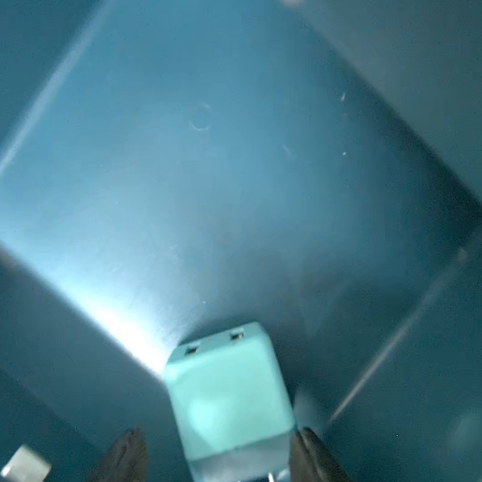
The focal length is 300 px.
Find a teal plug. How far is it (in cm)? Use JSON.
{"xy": [228, 409], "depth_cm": 10.6}
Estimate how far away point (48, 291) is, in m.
0.135
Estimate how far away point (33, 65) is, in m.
0.116
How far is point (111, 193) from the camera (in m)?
0.132
